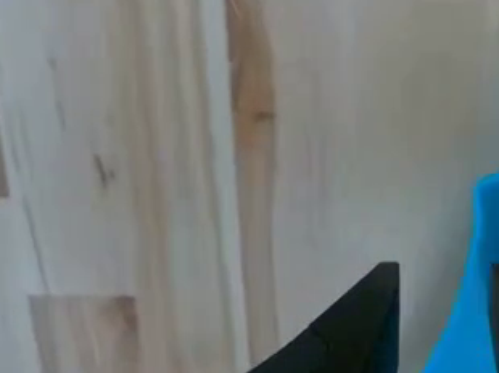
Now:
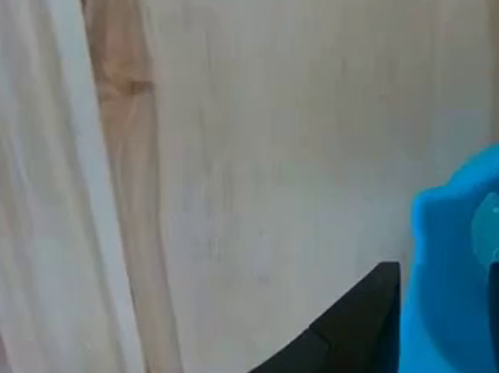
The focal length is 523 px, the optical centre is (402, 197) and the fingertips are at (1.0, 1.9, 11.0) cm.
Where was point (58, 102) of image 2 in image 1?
[203, 128]
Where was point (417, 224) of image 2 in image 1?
[478, 203]
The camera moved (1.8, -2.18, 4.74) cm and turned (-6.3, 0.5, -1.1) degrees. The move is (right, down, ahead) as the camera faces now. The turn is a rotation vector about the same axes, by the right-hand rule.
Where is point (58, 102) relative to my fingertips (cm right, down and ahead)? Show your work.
In image 1: (203, 128)
Lens distortion: small
With the camera's turn undone = (203, 128) rotated by (6.3, -0.5, 1.1) degrees = (195, 64)
Disparity in x = 195 - 58 = 137 px
Pixels from centre = 195 - 402 = -207 px
Depth = (focal length * move right - pixels from centre * move ahead) / disparity = (523 * 1.8 - (-207) * 4.74) / 137 = (941.4 - (-981.18)) / 137 = 1922.58 / 137 = 14.0 cm
Right of the camera = (x - centre x) * depth / focal length = (58 - 402) * 14.0 / 523 = -9.2 cm
Down from the camera = (y - centre y) * depth / focal length = (102 - 197) * 14.0 / 523 = -2.5 cm
Offset = (right, down, depth) - fingertips = (-9.2, -2.5, 14.0) - (1.0, 1.9, 11.0) = (-10.2, -4.4, 3.0) cm
Between the fingers? no
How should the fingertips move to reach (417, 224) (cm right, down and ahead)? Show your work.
In image 1: (478, 203)
Lens distortion: small
With the camera's turn undone = (478, 203) rotated by (6.3, -0.5, 1.1) degrees = (474, 147)
Disparity in y = 147 - 224 = -77 px
Pixels from centre = 147 - 197 = -50 px
Depth = (focal length * move down - pixels from centre * move ahead) / disparity = (523 * (-2.18) - (-50) * 4.74) / (-77) = (-1140.14 - (-237)) / (-77) = -903.14 / (-77) = 11.7 cm
Right of the camera = (x - centre x) * depth / focal length = (417 - 402) * 11.7 / 523 = 0.3 cm
Down from the camera = (y - centre y) * depth / focal length = (224 - 197) * 11.7 / 523 = 0.6 cm
Offset = (right, down, depth) - fingertips = (0.3, 0.6, 11.7) - (1.0, 1.9, 11.0) = (-0.7, -1.3, 0.7) cm
Between the fingers? maybe
